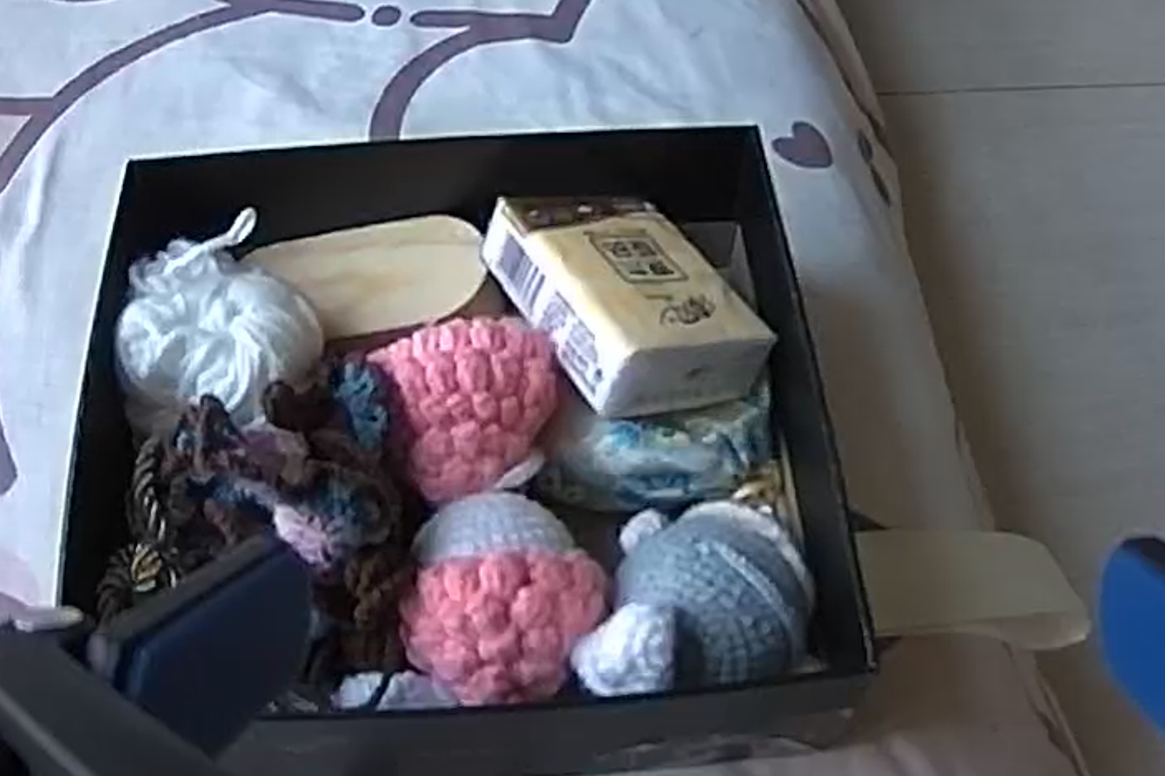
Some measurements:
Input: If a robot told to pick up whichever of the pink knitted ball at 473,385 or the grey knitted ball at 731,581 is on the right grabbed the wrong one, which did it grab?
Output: the pink knitted ball
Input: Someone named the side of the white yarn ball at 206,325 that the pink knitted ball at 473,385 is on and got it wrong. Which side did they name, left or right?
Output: left
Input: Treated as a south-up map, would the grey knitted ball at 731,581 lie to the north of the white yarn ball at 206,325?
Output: yes
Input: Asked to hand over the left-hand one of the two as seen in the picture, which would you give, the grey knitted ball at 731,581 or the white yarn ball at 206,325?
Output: the white yarn ball
